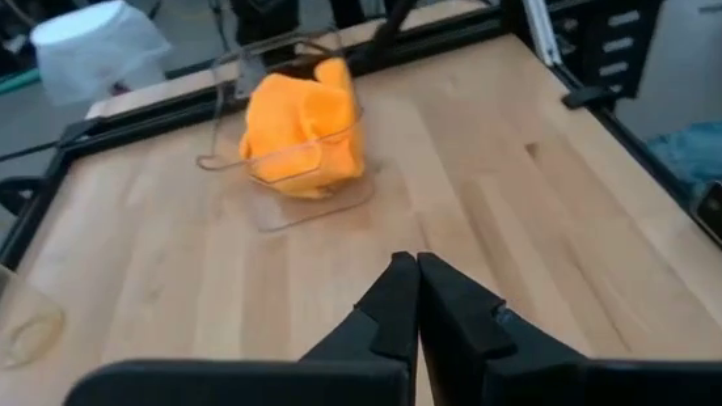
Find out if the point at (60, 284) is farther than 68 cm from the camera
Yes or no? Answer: no
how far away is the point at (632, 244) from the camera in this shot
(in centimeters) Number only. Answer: 35.9
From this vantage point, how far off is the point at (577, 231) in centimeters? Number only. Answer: 38.3
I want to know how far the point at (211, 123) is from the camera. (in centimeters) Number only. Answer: 68.2
